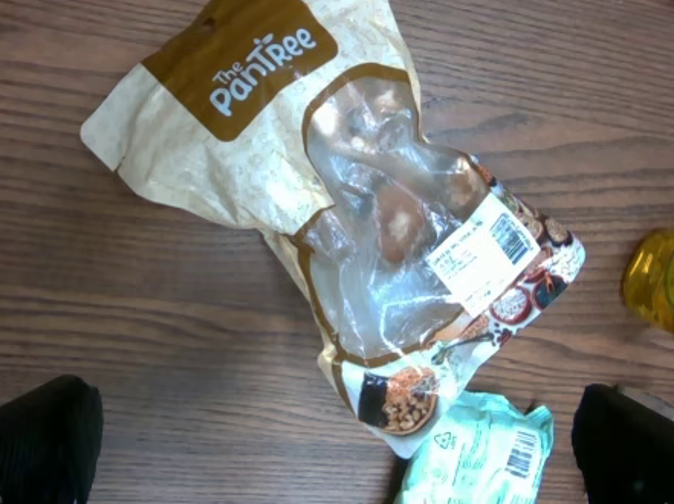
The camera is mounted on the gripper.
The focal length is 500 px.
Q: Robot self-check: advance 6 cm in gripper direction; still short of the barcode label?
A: yes
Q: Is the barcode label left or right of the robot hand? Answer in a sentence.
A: For the barcode label, it's right.
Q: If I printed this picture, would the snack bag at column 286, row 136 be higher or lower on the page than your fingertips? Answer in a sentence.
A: The snack bag at column 286, row 136 is higher in the picture.
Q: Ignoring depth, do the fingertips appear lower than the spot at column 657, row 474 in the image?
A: No.
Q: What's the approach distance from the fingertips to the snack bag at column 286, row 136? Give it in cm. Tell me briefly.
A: About 13.1 cm, forward only.
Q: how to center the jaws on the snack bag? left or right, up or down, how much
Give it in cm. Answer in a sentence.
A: Shift 1.9 cm left and 1.6 cm up.
